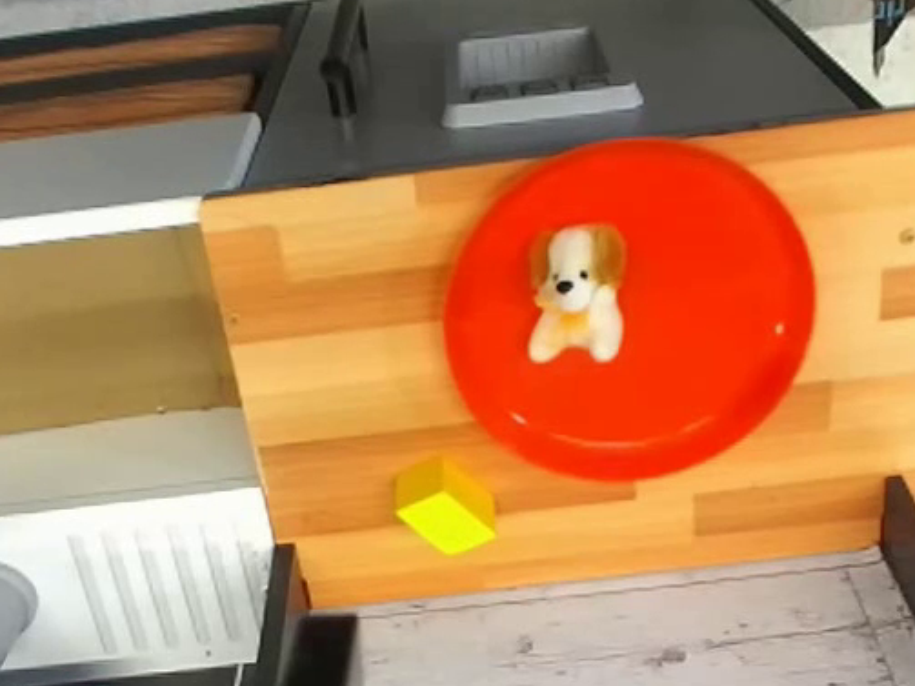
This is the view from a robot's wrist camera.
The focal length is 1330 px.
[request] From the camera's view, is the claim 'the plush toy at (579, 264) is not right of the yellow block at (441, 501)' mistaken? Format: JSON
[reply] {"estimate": "yes"}
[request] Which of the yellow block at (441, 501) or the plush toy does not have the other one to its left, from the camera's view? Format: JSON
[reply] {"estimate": "the yellow block"}
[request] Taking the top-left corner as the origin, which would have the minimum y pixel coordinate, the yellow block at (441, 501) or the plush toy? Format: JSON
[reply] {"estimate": "the plush toy"}
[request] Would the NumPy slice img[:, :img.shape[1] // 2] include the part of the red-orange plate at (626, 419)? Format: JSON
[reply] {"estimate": "no"}
